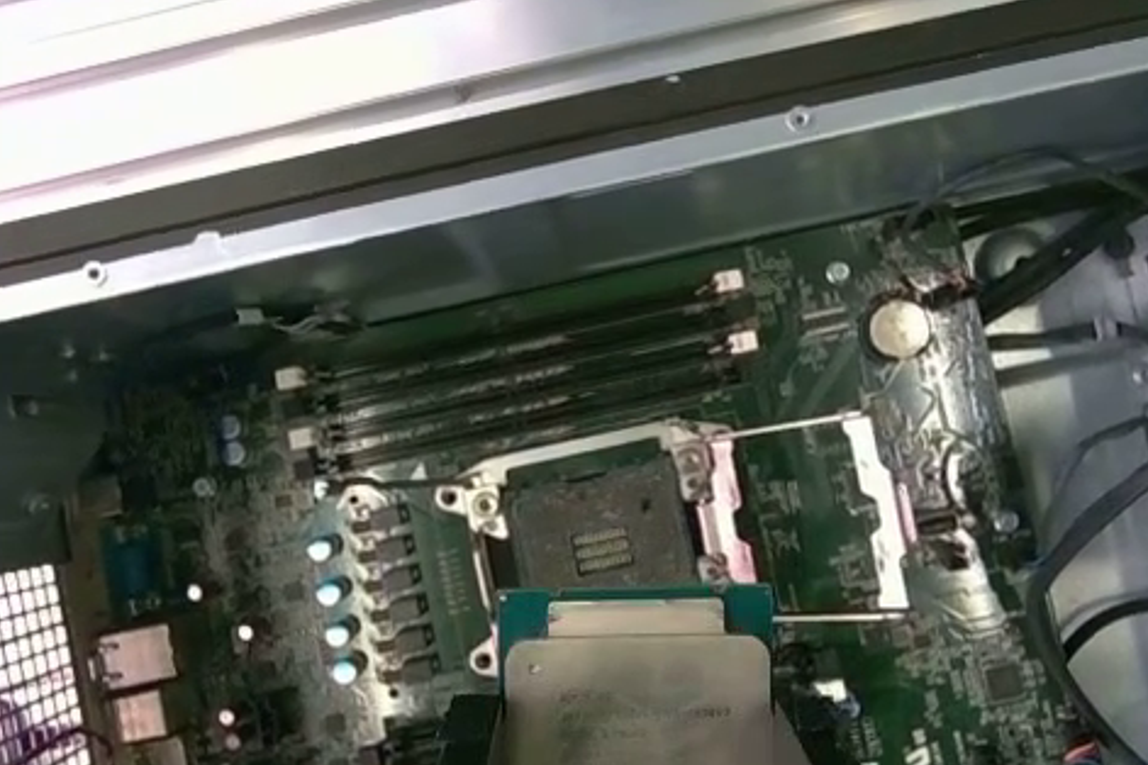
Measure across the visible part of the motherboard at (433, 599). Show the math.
Actual size ≈ 30.2 cm
Edge pixels: (95, 649), (1021, 514)
Size in pixels = √((1021 − 95)² + (649 − 514)²) = 936 px
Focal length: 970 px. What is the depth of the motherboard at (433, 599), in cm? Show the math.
Depth = focal length × actual size ÷ size in pixels = 970 × 30.2 ÷ 936 = 31.3 cm
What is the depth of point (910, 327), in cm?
32.5
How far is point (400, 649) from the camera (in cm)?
31.8
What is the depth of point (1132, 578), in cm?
33.4
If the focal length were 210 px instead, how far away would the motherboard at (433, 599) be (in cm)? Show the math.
Depth = focal length × actual size ÷ size in pixels = 210 × 30.2 ÷ 936 = 6.8 cm
